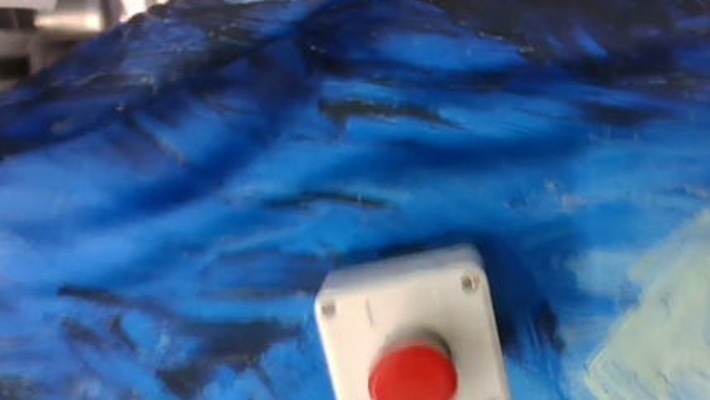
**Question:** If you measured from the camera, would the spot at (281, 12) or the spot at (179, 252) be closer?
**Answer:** spot at (281, 12)

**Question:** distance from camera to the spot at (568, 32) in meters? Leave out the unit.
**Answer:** 0.332

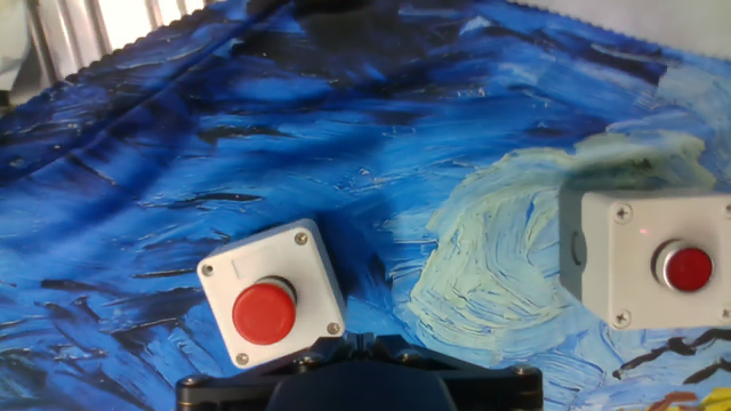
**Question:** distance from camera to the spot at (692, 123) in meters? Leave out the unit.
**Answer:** 0.357

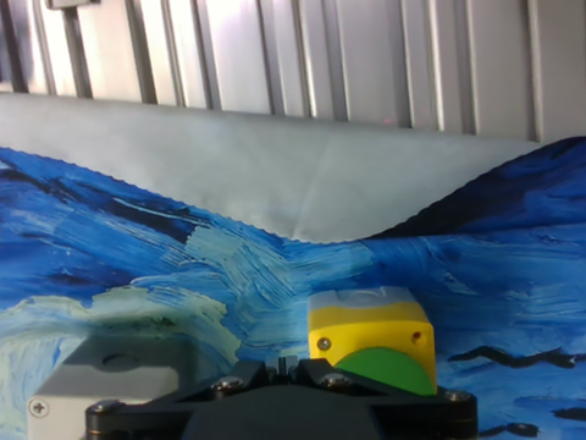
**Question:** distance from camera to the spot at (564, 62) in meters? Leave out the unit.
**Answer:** 0.345

